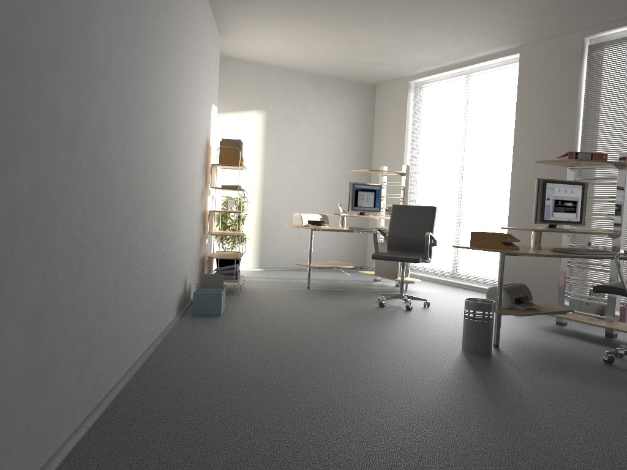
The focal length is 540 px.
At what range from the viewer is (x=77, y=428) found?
2220mm

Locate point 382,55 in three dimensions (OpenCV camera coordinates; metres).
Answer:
(0.91, -2.35, 7.11)

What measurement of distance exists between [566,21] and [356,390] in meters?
4.62

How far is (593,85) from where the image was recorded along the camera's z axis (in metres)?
5.75

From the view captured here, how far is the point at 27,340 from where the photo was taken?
173 centimetres

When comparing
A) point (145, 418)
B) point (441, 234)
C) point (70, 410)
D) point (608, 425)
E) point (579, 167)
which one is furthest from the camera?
point (441, 234)

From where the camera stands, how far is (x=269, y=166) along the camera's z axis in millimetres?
7980

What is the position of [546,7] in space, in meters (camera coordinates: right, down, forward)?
(2.23, -2.17, 5.19)

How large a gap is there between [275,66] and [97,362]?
6270mm

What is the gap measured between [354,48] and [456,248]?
2959mm

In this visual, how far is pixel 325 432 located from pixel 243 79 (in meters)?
6.22

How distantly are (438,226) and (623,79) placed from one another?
298cm

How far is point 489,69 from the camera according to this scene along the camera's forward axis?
22.9 feet

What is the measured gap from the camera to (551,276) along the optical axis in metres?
6.05

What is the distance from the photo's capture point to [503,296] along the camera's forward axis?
13.5ft

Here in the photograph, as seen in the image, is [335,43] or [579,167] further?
[335,43]

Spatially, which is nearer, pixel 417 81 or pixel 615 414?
pixel 615 414

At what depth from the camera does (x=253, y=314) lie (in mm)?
4791

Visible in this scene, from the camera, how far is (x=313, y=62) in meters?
7.62

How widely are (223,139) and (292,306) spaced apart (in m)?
2.05

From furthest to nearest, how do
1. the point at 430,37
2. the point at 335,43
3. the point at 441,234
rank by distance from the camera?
1. the point at 441,234
2. the point at 335,43
3. the point at 430,37

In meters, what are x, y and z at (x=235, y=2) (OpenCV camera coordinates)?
(-0.79, -2.34, 5.48)

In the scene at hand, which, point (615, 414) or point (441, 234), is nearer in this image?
point (615, 414)
